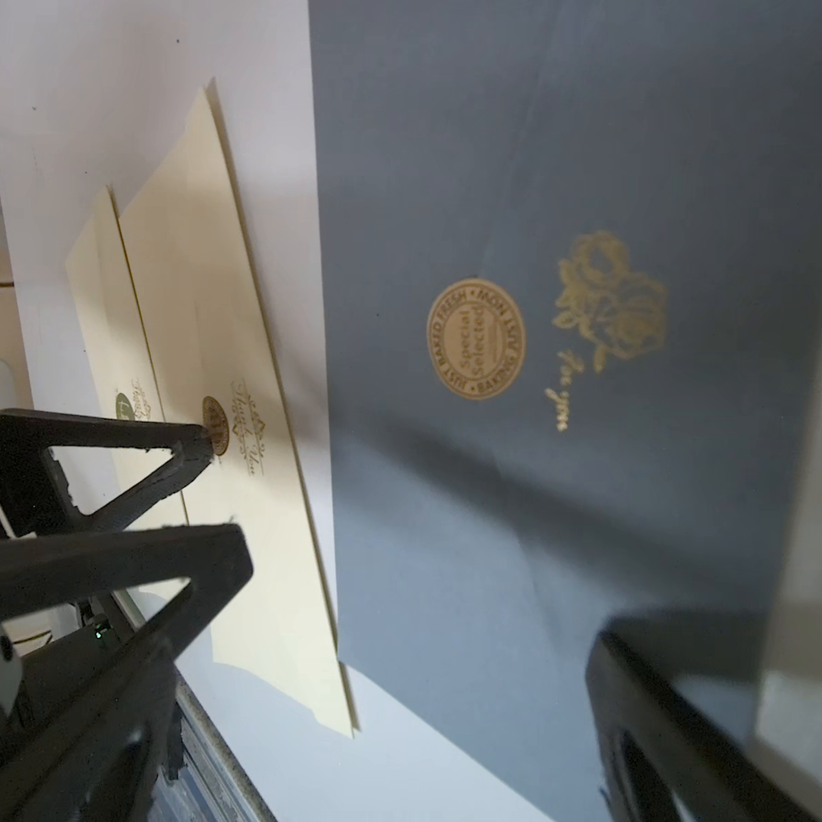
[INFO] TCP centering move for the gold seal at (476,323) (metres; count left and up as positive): [-0.02, 0.06]
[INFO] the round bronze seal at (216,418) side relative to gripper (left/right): left
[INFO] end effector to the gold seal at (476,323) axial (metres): 0.04
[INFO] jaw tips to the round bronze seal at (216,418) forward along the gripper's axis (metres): 0.12
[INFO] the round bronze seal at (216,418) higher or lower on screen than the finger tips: higher
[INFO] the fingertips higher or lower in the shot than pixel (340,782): higher
